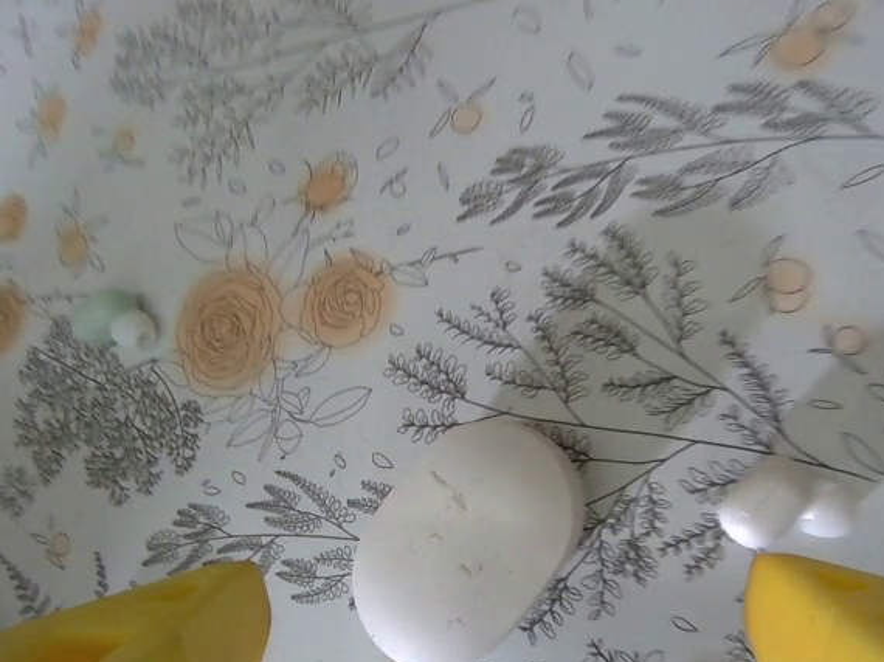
### will need to grip the white earbud near (783, 507), how wide is it
A rough figure will do.
18 millimetres

### Report the depth value at the floral table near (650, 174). A rough figure will do.
159 millimetres

### Of the pale green earbud near (117, 318) and the white case, which one is farther from the camera?
The pale green earbud

### How far from the floral table is the white case near (466, 543)? A rough figure will do.
104 millimetres

### Give me the depth of the white earbud near (783, 507). A rough figure will do.
135 millimetres

